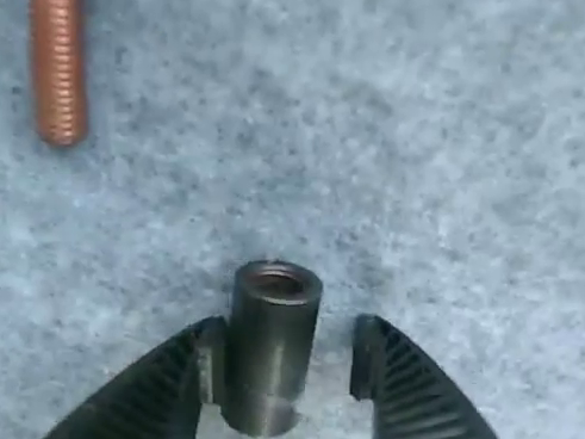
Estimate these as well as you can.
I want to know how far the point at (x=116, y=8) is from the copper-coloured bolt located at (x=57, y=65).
0.014 metres.
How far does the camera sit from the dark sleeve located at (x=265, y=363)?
0.103 metres.
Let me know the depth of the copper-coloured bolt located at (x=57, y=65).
0.091 metres.
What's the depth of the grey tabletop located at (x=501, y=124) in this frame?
0.105 metres.
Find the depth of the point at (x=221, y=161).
0.106 metres.
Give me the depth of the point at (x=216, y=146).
0.105 metres.
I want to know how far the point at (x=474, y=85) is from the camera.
0.102 metres.
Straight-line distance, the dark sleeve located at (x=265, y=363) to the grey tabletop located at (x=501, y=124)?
0.064 metres.
